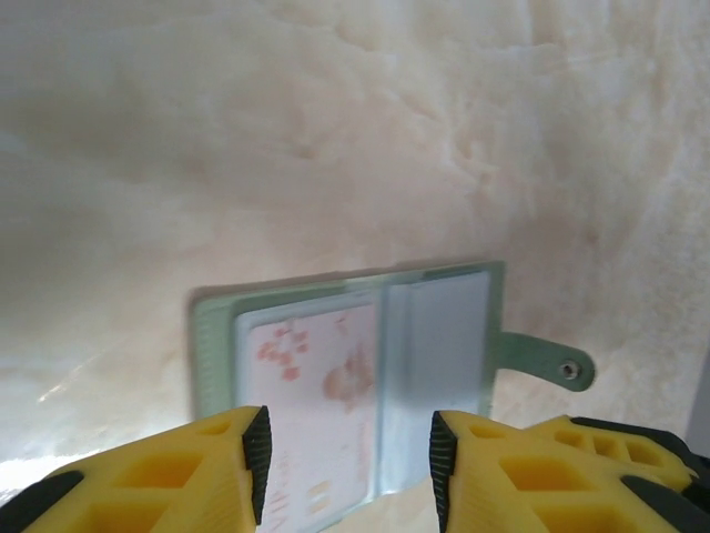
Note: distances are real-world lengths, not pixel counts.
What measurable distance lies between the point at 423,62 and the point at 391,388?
137 millimetres

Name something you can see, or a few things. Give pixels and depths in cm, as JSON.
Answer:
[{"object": "flat grey-green bifold card holder", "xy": [209, 345], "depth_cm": 14.0}, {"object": "pinkish-white credit card", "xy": [312, 389], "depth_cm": 16.7}, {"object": "pale marbled table", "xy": [334, 133], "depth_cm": 15.6}]

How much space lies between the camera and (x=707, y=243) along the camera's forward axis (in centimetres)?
46.1

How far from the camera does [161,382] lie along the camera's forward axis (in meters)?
0.13

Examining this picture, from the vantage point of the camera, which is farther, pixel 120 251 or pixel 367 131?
pixel 367 131

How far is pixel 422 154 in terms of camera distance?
7.23 inches

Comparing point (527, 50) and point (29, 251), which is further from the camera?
point (527, 50)

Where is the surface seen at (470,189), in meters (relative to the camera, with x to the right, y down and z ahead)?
(0.059, -0.038, 0.207)

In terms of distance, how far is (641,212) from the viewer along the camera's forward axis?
0.34 meters

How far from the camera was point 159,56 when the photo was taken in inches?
4.64

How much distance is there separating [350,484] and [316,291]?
3.35 inches

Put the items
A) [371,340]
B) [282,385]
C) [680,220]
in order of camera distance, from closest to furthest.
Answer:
1. [282,385]
2. [371,340]
3. [680,220]

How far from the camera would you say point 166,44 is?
0.12 m

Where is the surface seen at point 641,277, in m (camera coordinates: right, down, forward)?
(0.246, 0.006, 0.362)

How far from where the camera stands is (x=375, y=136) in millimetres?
167

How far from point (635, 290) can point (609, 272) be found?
5.9 centimetres

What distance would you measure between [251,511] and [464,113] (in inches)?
6.99

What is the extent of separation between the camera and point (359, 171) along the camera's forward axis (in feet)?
0.54
